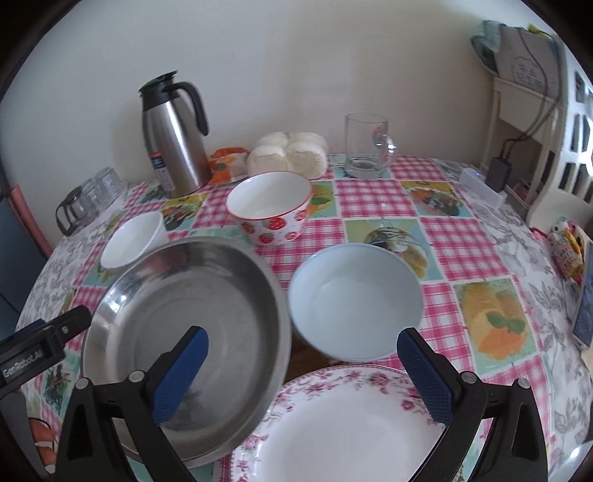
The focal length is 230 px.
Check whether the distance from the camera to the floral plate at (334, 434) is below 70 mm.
No.
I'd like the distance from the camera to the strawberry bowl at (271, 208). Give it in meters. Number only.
0.340
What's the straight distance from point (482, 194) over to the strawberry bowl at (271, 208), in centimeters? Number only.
42.6
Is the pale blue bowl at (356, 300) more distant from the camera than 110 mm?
Yes.
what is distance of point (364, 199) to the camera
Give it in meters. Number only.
0.355
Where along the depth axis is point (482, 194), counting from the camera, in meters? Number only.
0.345
